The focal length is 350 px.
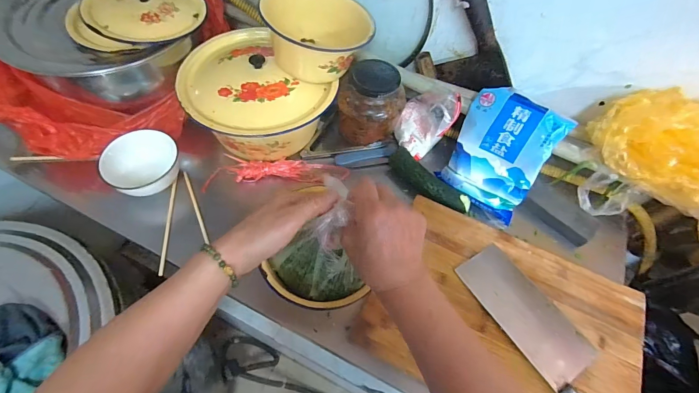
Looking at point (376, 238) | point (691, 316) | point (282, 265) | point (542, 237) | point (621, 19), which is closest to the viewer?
point (376, 238)

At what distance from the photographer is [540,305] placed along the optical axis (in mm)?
492

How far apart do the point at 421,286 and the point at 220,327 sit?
3.367ft

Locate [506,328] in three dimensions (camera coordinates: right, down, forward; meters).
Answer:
(0.211, 0.177, 0.471)

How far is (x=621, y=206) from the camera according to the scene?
0.57 meters

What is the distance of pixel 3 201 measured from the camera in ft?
2.35

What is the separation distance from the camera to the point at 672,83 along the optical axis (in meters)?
0.50

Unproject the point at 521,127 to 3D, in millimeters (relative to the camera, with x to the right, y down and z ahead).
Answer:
(264, -106, 537)

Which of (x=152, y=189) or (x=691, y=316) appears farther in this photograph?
(x=691, y=316)

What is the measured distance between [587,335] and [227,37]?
0.69 metres

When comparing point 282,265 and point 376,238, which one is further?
point 282,265

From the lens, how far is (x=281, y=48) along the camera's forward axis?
52.0 cm

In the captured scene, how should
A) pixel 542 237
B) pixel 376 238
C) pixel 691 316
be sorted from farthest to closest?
pixel 691 316 → pixel 542 237 → pixel 376 238

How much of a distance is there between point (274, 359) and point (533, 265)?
94.9 cm

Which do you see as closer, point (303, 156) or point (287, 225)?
point (287, 225)

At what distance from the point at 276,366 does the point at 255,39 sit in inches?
40.77

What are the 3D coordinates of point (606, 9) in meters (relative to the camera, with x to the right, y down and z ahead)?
(0.348, -0.254, 0.475)

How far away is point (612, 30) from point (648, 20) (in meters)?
0.04

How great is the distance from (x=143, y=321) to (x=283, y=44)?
1.351ft

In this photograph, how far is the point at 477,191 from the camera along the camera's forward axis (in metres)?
0.58

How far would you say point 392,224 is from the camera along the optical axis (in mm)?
326

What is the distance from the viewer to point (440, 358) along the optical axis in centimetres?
29.1

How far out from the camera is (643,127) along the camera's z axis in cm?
47.2
